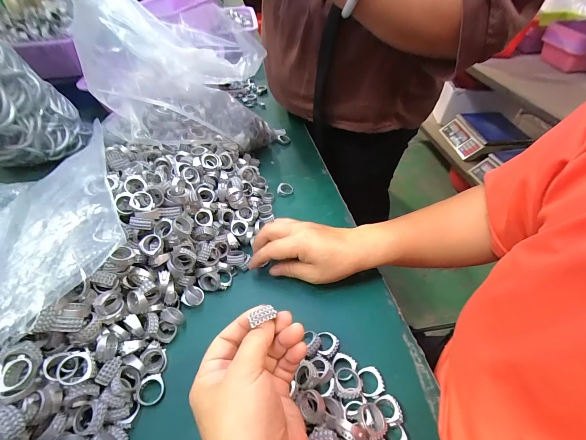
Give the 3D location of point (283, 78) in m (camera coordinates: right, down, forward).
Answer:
(-0.016, -0.249, 0.497)

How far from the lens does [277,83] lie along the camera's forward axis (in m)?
0.53

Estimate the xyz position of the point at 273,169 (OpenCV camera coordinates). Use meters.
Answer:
(-0.035, -0.089, 0.499)

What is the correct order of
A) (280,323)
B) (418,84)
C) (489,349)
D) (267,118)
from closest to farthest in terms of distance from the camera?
(489,349)
(280,323)
(418,84)
(267,118)

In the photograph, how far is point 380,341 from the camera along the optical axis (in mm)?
296

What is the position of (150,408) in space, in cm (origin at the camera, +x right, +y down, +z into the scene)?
(-13.0, 17.1, 25.7)

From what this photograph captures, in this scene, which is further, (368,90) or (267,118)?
(267,118)

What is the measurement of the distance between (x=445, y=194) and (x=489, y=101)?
44.7cm

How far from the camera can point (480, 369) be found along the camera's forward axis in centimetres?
18.4

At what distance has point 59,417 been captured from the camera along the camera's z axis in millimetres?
223

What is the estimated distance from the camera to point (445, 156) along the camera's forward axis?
4.544 ft

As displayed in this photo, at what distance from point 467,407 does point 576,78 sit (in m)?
1.20

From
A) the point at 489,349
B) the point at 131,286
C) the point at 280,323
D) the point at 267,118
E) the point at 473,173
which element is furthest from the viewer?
the point at 473,173

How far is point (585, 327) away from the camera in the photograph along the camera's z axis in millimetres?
138

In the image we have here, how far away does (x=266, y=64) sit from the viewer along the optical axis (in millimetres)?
511

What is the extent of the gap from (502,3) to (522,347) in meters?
0.33

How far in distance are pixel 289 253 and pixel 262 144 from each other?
0.952ft

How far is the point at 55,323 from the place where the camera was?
230mm

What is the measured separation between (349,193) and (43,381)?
2.008 feet

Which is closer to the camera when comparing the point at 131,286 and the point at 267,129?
the point at 131,286

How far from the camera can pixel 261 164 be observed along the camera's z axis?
1.664 feet

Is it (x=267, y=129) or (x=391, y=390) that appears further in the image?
(x=267, y=129)

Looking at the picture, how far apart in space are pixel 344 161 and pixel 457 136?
95.2cm
